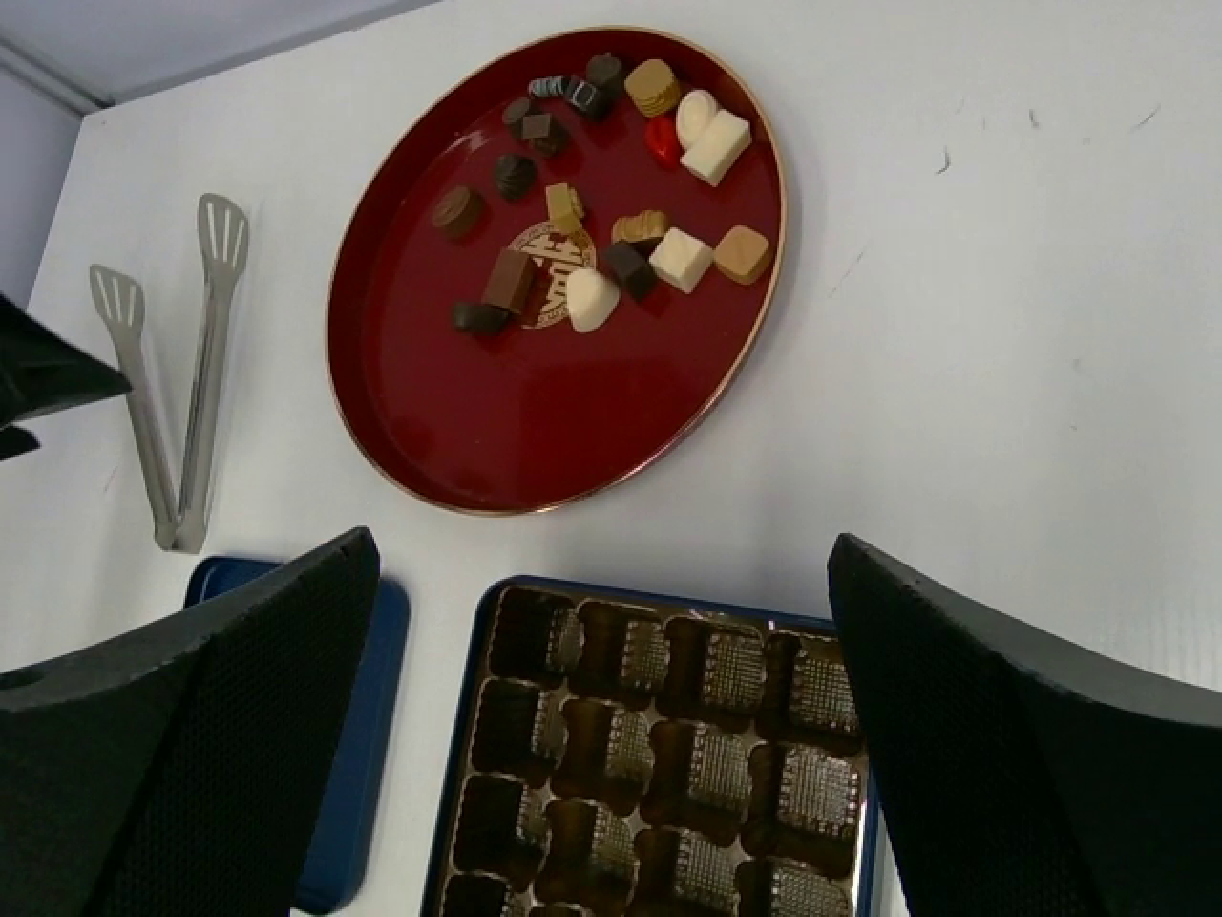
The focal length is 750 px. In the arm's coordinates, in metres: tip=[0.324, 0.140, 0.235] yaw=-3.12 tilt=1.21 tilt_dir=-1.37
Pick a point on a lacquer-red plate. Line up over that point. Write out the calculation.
Lacquer-red plate: at (527, 419)
Where the gripper would land: (789, 617)
Offset right in the picture ≈ -0.153 m
Offset up in the picture ≈ 0.120 m
Picture right, in the arm's axes = (cos(yaw), sin(yaw)) = (cos(-3.12), sin(-3.12)) = (-1.000, -0.022)
Picture up, in the arm's axes = (-sin(yaw), cos(yaw)) = (0.022, -1.000)
Move = offset right · picture right + offset up · picture up = -0.153 · (-1.000, -0.022) + 0.120 · (0.022, -1.000) = (0.156, -0.117) m
Target = tip + move = (0.324, 0.140) + (0.156, -0.117) = (0.480, 0.023) m
Length of the move = √(0.156² + (-0.117)²) = 0.195 m
Already lined up (within 0.02 m)? 0.195 ≥ 0.02, so no
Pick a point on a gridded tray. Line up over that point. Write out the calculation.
Gridded tray: at (659, 753)
Where the gripper would land: (789, 617)
Offset right in the picture ≈ -0.064 m
Offset up in the picture ≈ -0.054 m
Picture right, in the arm's axes = (cos(yaw), sin(yaw)) = (cos(-3.12), sin(-3.12)) = (-1.000, -0.022)
Picture up, in the arm's axes = (-sin(yaw), cos(yaw)) = (0.022, -1.000)
Move = offset right · picture right + offset up · picture up = -0.064 · (-1.000, -0.022) + (-0.054) · (0.022, -1.000) = (0.063, 0.055) m
Target = tip + move = (0.324, 0.140) + (0.063, 0.055) = (0.387, 0.195) m
Length of the move = √(0.063² + 0.055²) = 0.084 m
Already lined up (within 0.02 m)? 0.084 ≥ 0.02, so no
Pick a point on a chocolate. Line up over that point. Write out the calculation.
Chocolate: at (634, 276)
Where the gripper would land: (789, 617)
Offset right in the picture ≈ -0.076 m
Offset up in the picture ≈ 0.183 m
Picture right, in the arm's axes = (cos(yaw), sin(yaw)) = (cos(-3.12), sin(-3.12)) = (-1.000, -0.022)
Picture up, in the arm's axes = (-sin(yaw), cos(yaw)) = (0.022, -1.000)
Move = offset right · picture right + offset up · picture up = -0.076 · (-1.000, -0.022) + 0.183 · (0.022, -1.000) = (0.080, -0.181) m
Target = tip + move = (0.324, 0.140) + (0.080, -0.181) = (0.404, -0.041) m
Length of the move = √(0.080² + (-0.181)²) = 0.198 m
Already lined up (within 0.02 m)? 0.198 ≥ 0.02, so no
